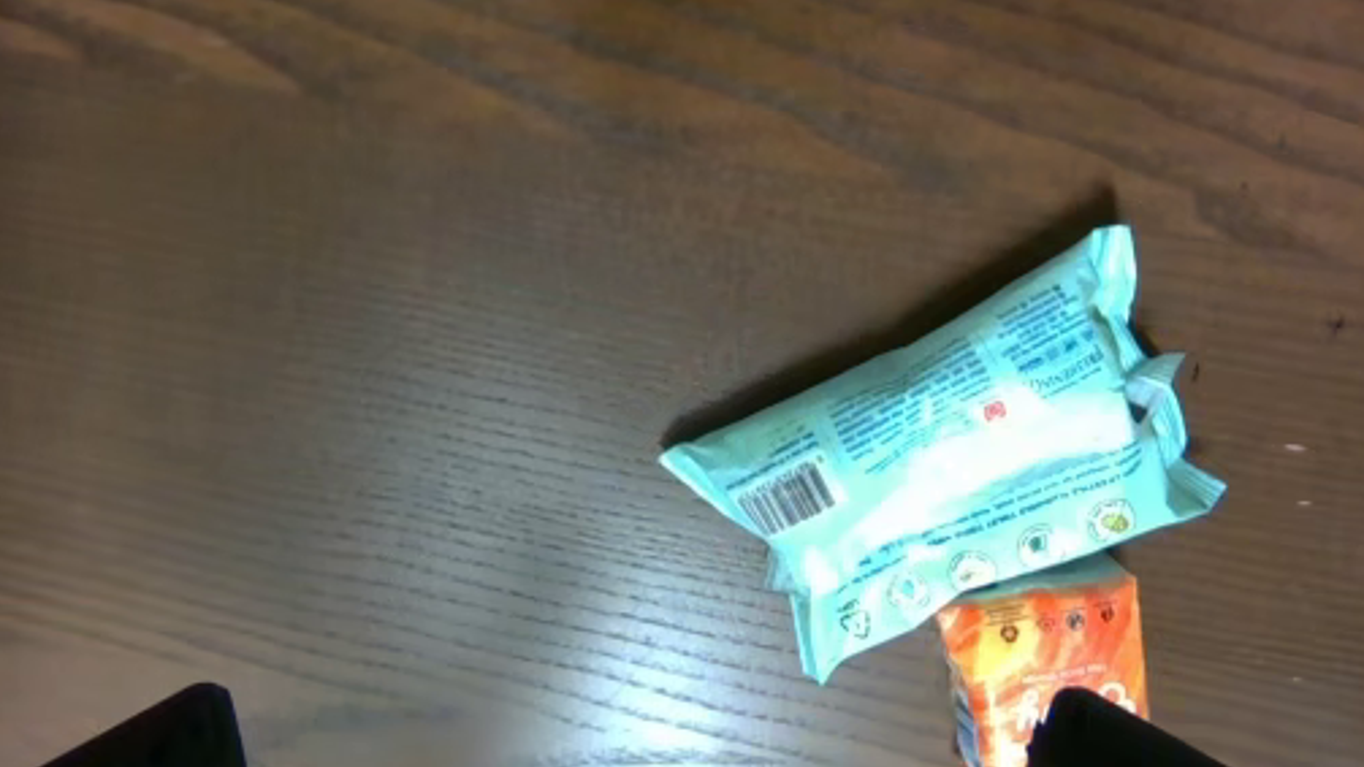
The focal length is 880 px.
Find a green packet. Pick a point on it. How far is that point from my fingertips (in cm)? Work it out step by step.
Where the fingertips would meet: pixel (618, 737), depth: about 9.5 cm
Green packet: pixel (974, 462), depth: about 22.9 cm
Ahead = object depth - fingertip depth = 22.9 - 9.5 = 13.4 cm
Right of the fingertips: about 9.1 cm
Down from the fingertips: about -2.4 cm
Distance = sqrt(ahead^2 + right^2 + down^2) = sqrt(13.4^2 + 9.1^2 + (-2.4)^2) = 16.4 cm
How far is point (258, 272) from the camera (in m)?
0.249
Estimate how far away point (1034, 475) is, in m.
0.229
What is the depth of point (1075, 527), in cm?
23.0
